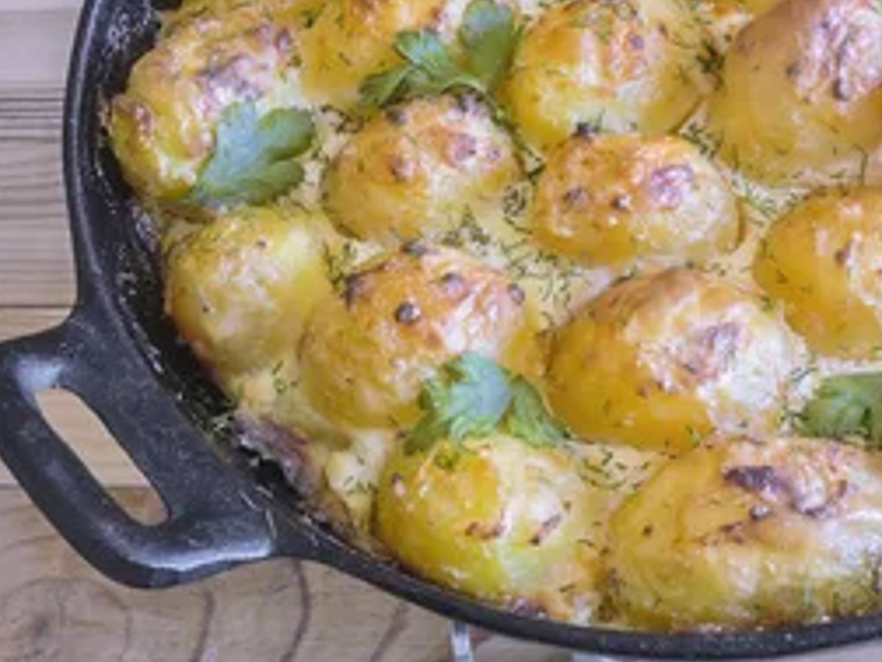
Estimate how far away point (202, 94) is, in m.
0.82
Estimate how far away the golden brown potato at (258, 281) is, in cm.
81.0
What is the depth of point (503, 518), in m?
0.78
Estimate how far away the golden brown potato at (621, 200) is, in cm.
80.9
